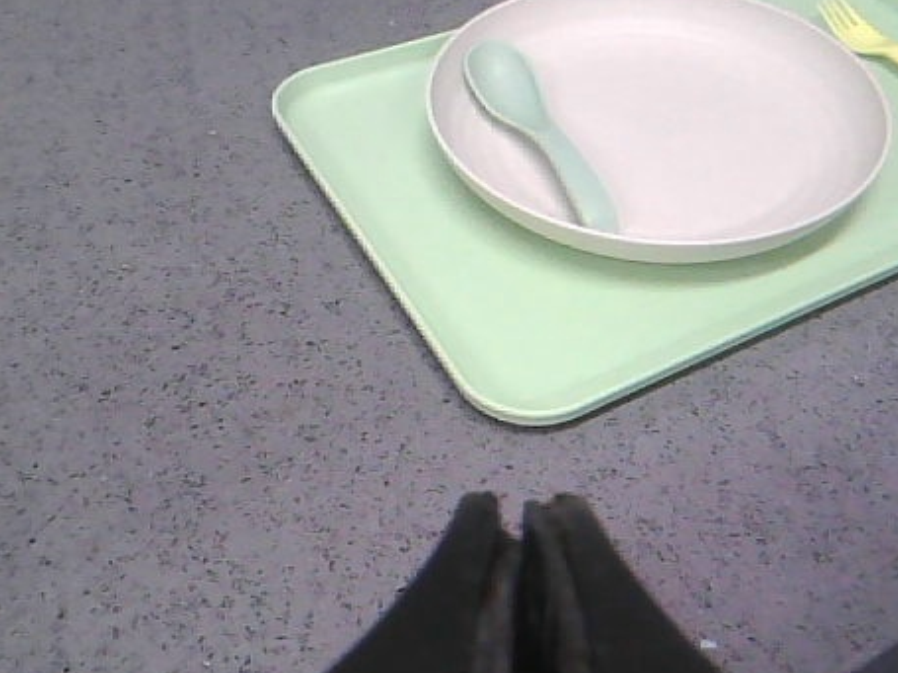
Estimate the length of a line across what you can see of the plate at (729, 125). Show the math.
Physical size ≈ 21.8 cm
Edge pixels: (431, 121), (889, 121)
Apparent size = 889 - 431 = 458 px
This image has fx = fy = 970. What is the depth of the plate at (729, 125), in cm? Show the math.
Depth = focal length * physical size / apparent size = 970 * 21.8 / 458 = 46.2 cm
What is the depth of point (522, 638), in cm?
10.7
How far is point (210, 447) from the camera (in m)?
0.360
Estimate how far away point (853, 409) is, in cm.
38.0
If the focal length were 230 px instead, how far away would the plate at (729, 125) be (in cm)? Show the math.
Depth = focal length * physical size / apparent size = 230 * 21.8 / 458 = 10.9 cm
